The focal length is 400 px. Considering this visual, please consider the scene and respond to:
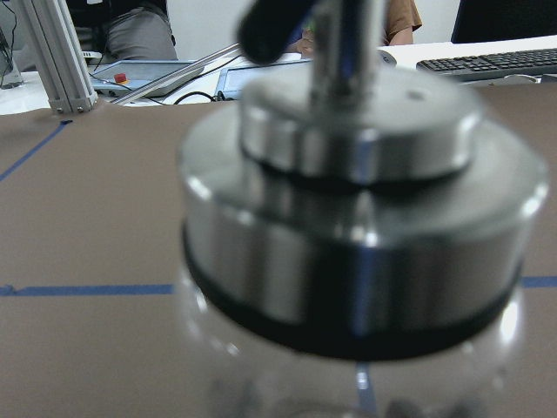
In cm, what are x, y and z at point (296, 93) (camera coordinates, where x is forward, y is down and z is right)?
(35.7, -10.1, 1.5)

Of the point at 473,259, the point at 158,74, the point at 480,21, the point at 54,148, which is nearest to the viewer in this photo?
the point at 473,259

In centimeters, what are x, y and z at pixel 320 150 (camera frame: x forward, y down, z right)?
(29.9, -4.3, 3.1)

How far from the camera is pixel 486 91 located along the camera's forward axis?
58.6cm

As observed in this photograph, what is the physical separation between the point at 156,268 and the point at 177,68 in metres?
0.869

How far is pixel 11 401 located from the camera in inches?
9.24

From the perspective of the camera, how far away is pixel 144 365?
0.817 feet

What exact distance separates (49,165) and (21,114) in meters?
0.228

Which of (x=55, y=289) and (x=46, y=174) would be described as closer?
(x=55, y=289)

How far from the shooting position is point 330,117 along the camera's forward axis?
12.41 inches

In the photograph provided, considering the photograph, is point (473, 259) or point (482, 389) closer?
point (482, 389)

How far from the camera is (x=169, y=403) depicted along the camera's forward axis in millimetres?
227

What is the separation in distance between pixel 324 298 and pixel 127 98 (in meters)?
0.778

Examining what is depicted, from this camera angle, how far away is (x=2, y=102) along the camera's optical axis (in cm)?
104.3

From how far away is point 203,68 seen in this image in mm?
1053

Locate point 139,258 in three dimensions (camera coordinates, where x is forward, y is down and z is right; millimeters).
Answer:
(335, 42, -116)

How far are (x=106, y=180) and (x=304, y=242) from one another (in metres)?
0.298

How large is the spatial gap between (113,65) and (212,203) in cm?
104.8

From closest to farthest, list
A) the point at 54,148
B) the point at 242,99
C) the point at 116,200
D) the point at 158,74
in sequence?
the point at 242,99 → the point at 116,200 → the point at 54,148 → the point at 158,74

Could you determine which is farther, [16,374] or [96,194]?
[96,194]

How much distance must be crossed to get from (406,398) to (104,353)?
0.187m

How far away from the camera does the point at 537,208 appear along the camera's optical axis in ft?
1.146

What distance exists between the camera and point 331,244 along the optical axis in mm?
244
